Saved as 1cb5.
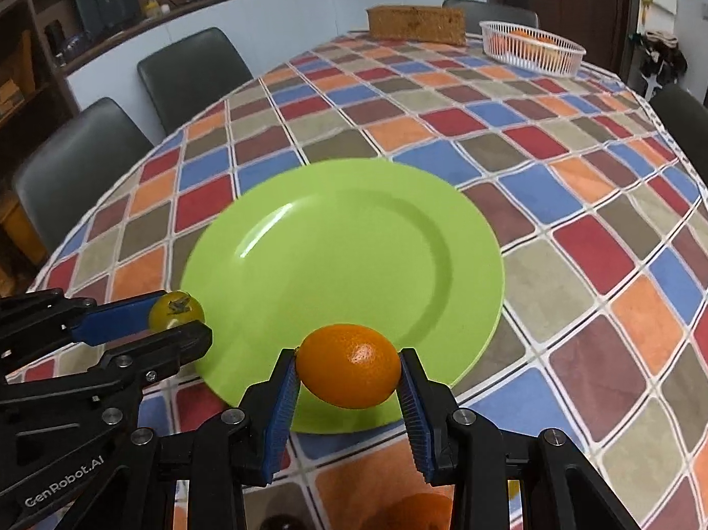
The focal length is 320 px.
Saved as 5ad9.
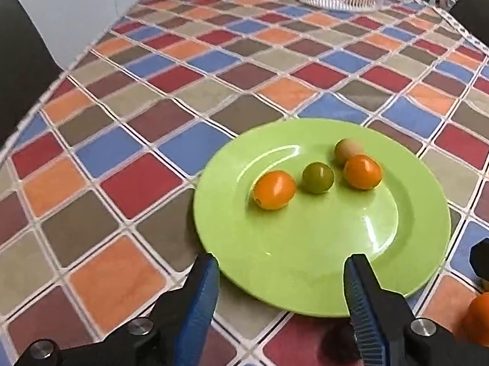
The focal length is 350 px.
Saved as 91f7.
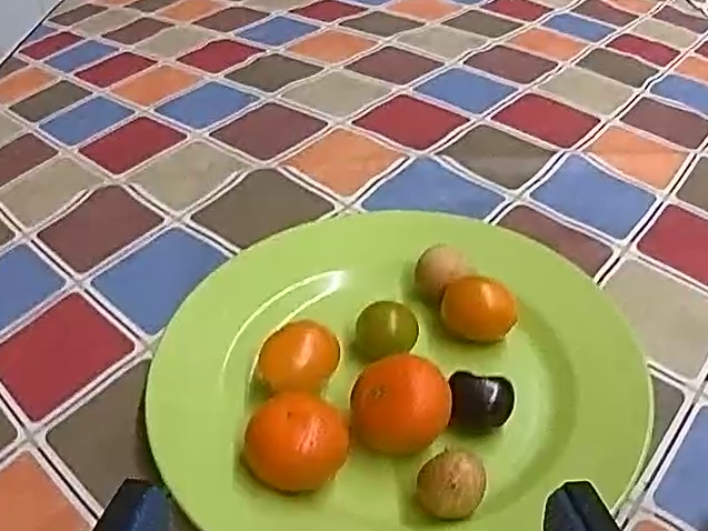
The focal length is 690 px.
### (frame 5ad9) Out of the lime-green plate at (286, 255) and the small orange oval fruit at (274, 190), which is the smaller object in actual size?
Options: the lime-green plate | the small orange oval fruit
the small orange oval fruit

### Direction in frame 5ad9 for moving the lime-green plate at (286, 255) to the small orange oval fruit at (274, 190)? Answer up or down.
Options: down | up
up

